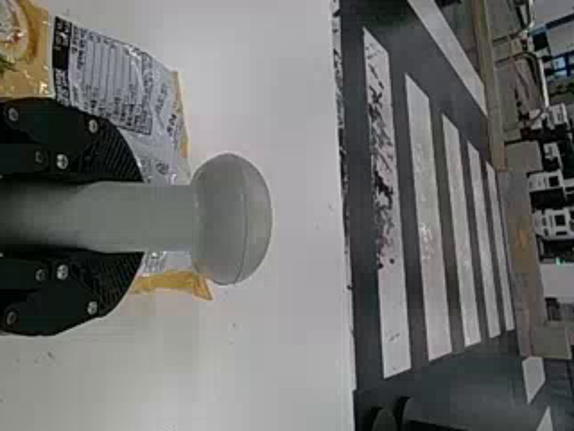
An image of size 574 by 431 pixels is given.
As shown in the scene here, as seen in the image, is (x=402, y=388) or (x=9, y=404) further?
(x=402, y=388)

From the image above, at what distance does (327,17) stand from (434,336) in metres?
2.870

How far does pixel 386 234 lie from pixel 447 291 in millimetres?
1216

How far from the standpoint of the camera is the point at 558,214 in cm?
773.5

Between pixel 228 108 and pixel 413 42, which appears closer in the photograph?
pixel 228 108

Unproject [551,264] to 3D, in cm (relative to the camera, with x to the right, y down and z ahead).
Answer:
(477.1, 89.3, 732.0)

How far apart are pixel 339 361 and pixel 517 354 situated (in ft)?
19.426

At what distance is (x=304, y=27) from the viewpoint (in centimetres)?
54.4

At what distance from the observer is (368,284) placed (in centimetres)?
224.6

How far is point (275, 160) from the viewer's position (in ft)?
1.484

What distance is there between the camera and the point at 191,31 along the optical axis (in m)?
0.375

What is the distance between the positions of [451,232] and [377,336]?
1.798 m

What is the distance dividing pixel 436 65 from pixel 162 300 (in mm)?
4431

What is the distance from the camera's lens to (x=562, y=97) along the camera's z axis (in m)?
12.841

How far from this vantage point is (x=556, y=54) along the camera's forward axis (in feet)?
42.393

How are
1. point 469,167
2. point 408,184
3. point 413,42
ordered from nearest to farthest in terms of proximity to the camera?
point 408,184 → point 413,42 → point 469,167

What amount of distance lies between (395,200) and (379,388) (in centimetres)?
120.8

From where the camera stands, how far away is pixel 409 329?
8.606ft

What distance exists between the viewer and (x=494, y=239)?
5.159 meters

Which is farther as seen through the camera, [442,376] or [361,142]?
[442,376]

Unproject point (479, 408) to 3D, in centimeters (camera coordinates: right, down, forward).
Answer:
(175.7, 176.9, 366.7)

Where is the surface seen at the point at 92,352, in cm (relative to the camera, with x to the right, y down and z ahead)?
(-13.3, 9.4, 25.8)

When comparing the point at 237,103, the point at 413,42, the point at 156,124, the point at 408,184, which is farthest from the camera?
the point at 413,42
